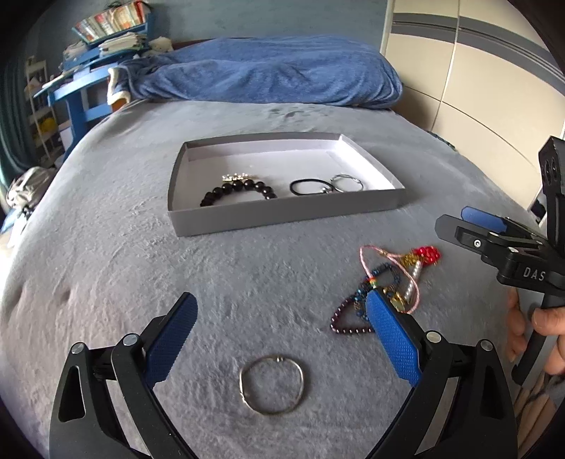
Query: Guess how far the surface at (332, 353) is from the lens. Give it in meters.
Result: Roughly 0.144 m from the viewpoint.
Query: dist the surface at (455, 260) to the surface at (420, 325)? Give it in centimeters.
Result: It's about 13.0 cm.
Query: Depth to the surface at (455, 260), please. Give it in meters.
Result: The surface at (455, 260) sits about 0.221 m away.
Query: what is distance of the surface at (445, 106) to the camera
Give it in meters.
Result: The surface at (445, 106) sits about 0.967 m away.
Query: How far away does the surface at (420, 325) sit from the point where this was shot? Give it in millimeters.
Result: Roughly 159 mm from the viewpoint.
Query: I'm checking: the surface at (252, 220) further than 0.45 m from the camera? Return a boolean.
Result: False
